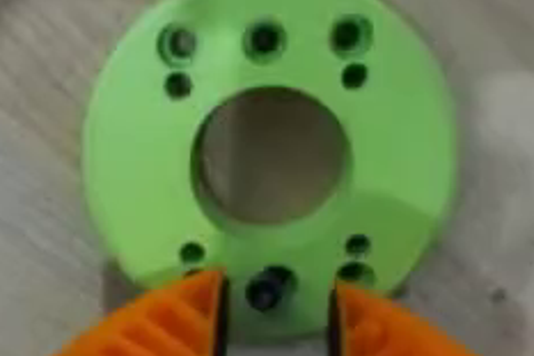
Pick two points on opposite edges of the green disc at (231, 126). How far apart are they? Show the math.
Actual span ≈ 8.6 cm
Edge pixels: (108, 60), (435, 236)
Apparent span = √((435 - 108)² + (236 - 60)²) = 371 px
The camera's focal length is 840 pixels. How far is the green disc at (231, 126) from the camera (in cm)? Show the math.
Depth = focal length · actual span / apparent span = 840 · 8.6 / 371 = 19.5 cm
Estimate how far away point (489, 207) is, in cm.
21.8
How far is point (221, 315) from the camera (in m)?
0.186
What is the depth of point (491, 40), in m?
0.204
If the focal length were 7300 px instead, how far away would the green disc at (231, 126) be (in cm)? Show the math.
Depth = focal length · actual span / apparent span = 7300 · 8.6 / 371 = 169.2 cm
